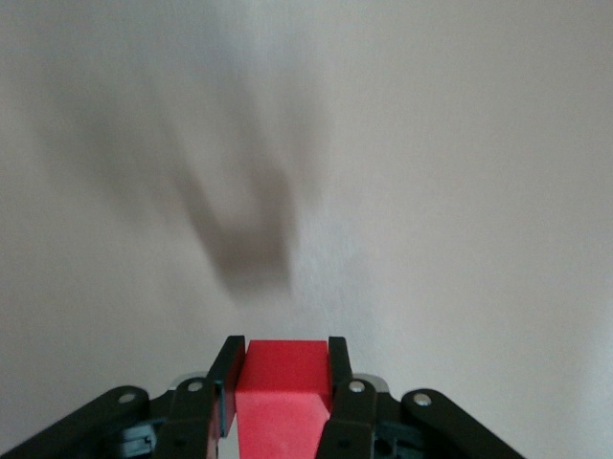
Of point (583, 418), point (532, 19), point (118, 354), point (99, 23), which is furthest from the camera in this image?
point (583, 418)

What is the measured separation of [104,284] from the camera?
0.217 metres

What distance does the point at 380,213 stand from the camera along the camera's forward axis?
8.71 inches

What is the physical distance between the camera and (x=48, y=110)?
181 mm

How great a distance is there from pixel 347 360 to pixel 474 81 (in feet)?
0.537

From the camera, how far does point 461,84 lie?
20.1 cm

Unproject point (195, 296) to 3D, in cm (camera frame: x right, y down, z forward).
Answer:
(-6.9, 3.9, 22.6)

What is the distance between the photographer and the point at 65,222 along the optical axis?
0.656 feet

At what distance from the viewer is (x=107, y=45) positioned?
0.174 meters

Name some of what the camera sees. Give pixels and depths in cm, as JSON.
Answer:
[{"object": "red cube", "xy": [282, 392], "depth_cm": 12.7}]

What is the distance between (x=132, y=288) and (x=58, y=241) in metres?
0.047

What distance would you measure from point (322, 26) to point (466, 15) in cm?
7.6

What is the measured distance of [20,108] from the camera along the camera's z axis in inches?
7.06

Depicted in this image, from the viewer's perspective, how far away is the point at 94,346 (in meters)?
0.229

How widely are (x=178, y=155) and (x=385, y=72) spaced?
119 millimetres

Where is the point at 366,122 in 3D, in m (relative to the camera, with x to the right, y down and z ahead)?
(0.031, -0.061, 0.203)

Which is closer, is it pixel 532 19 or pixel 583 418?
pixel 532 19

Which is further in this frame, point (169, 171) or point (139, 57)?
point (169, 171)
